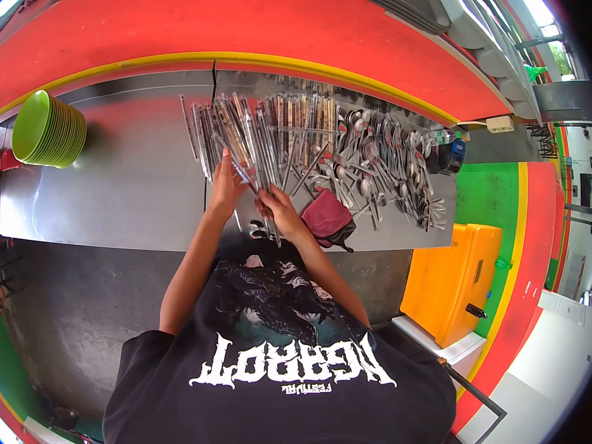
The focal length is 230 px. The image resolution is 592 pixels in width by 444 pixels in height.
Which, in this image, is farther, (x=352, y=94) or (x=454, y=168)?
(x=454, y=168)

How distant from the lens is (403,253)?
1.863 meters

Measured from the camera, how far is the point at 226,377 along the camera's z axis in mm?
179

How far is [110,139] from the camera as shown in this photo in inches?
18.76

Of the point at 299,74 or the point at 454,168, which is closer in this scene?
the point at 299,74

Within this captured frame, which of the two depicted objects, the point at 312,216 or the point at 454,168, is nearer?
the point at 312,216

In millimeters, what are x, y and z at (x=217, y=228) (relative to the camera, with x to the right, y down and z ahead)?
(-141, 12, 394)

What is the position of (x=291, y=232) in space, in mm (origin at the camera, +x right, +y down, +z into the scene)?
(-10, 21, 452)

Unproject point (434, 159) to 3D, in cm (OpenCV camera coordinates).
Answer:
(56.4, -24.8, 76.5)

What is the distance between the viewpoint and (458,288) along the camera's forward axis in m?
1.267

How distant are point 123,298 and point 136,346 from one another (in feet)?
4.508

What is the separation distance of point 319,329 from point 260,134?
49.1 cm

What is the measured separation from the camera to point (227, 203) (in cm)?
40.4

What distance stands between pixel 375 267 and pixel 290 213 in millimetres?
1540

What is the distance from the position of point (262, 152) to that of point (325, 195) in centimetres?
20.8

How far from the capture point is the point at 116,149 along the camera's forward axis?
1.583ft

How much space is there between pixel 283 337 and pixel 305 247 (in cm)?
22.5

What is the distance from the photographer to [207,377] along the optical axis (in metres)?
0.176

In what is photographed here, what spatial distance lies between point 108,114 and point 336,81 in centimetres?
71.4

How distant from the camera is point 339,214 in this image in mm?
627

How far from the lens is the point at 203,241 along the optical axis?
14.69 inches
